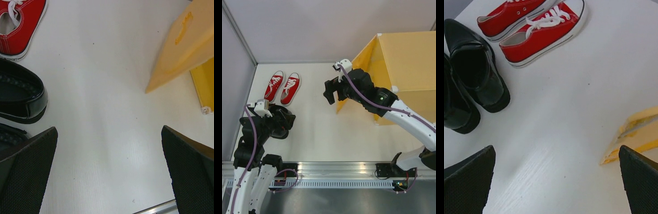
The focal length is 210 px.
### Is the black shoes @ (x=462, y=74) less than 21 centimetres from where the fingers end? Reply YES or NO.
NO

